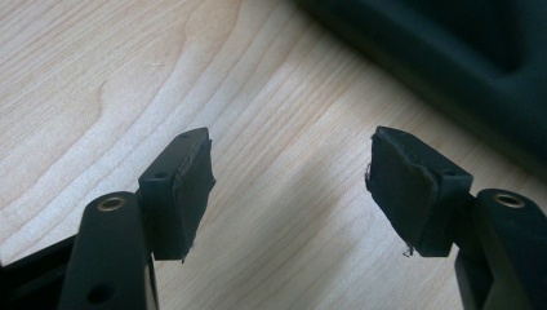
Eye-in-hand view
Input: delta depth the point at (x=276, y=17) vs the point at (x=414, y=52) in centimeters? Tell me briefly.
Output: Close to 3 centimetres.
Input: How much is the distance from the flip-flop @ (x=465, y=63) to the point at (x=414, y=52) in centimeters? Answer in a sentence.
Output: That's roughly 2 centimetres.
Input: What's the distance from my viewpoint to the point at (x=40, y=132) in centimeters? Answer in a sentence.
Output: The depth is 13 centimetres.
